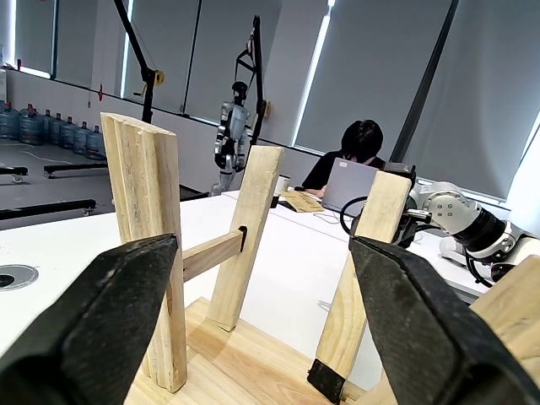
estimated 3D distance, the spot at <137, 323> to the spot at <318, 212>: 0.98 m.
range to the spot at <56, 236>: 0.42 m.
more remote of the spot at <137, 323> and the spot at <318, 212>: The spot at <318, 212>.
